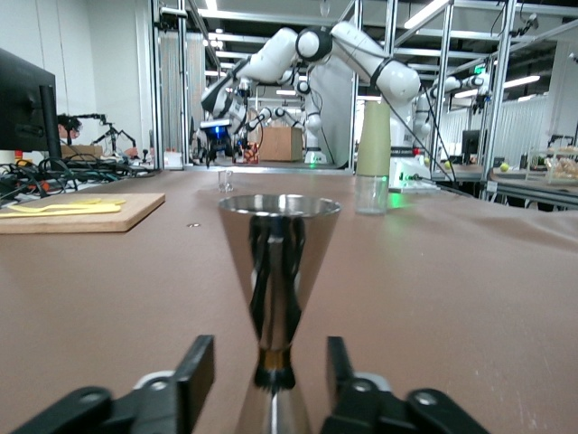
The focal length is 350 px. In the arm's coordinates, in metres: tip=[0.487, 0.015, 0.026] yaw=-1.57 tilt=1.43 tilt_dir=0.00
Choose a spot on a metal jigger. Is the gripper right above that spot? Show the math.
Metal jigger: pixel (277, 234)
Spot straight below the gripper: (270, 423)
Gap right in the picture ≈ 0.005 m
Gap up in the picture ≈ -0.022 m, ignoring height (the point only appears above the landing spot because of the viewpoint)
Picture right, in the arm's axes = (cos(yaw), sin(yaw)) = (cos(-1.57), sin(-1.57)) = (0.001, -1.000)
Picture up, in the arm's axes = (-sin(yaw), cos(yaw)) = (1.000, 0.001)
Move = gap right × picture right + gap up × picture up = 0.005 × (0.001, -1.000) + (-0.022) × (1.000, 0.001) = (-0.022, -0.005) m
Target = tip + move = (0.487, 0.015) + (-0.022, -0.005) = (0.465, 0.010) m
Length of the move = √((-0.022)² + (-0.005)²) = 0.023 m
Lined up (within 0.02 m)? 0.023 ≥ 0.02, so no
